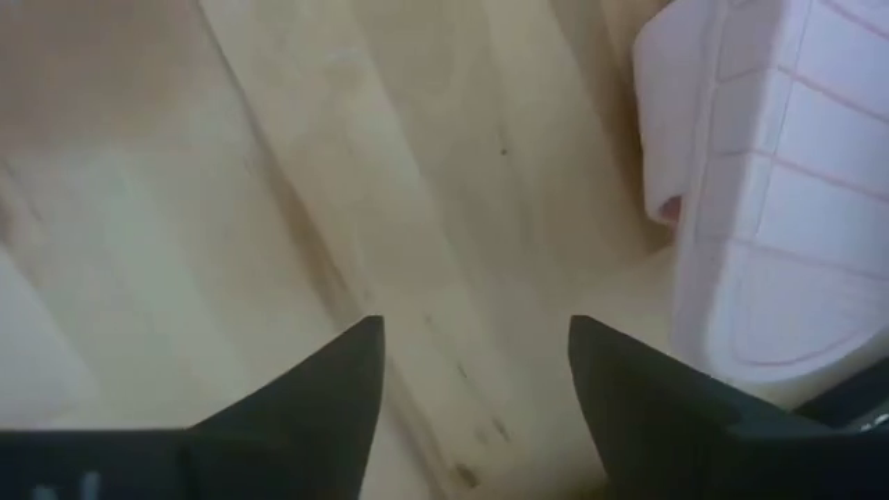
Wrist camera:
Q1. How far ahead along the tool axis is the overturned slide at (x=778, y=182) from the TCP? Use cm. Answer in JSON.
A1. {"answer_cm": 3.7}

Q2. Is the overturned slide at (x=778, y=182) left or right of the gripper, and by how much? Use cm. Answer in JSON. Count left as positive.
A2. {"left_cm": -9.1}

